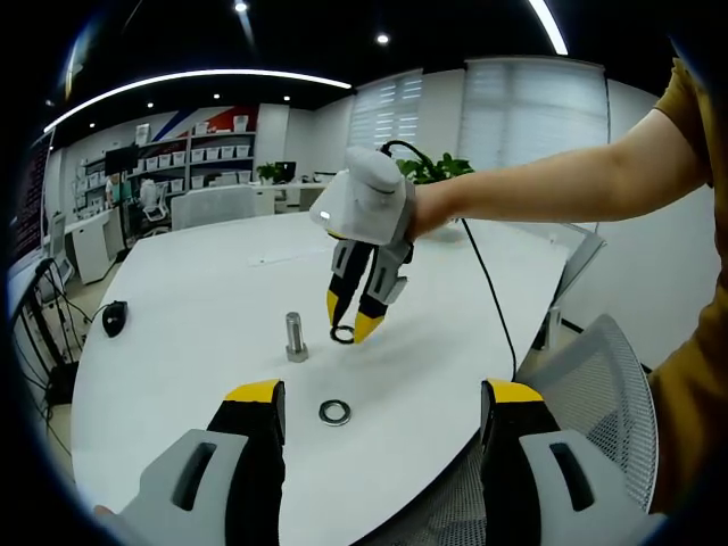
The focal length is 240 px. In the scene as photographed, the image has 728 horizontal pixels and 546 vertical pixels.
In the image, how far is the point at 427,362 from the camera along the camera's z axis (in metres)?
0.323

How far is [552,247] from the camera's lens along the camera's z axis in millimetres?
1325

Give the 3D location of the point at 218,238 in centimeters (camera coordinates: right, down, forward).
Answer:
(-56.9, -14.7, 73.1)

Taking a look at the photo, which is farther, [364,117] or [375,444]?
[364,117]

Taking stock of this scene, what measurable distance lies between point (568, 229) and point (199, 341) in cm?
258.1

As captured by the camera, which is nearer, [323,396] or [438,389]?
[323,396]

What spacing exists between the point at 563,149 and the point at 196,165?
19.234ft

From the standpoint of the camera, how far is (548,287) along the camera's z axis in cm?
64.1

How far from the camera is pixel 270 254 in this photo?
0.630 meters

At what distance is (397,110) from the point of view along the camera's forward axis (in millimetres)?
3026

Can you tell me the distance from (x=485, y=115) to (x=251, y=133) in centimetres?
455.4

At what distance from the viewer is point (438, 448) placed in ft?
0.651

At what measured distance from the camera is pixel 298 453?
0.179m

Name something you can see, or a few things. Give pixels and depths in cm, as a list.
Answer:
- bolt (297, 337): 28.8 cm
- loose washer (332, 411): 23.5 cm

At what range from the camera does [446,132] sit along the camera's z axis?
2483 millimetres

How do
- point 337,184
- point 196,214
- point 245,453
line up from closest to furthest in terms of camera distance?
point 245,453 → point 337,184 → point 196,214

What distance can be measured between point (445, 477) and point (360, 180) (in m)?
0.278

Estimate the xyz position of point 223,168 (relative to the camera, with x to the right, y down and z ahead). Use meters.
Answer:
(-3.167, -2.285, 3.894)
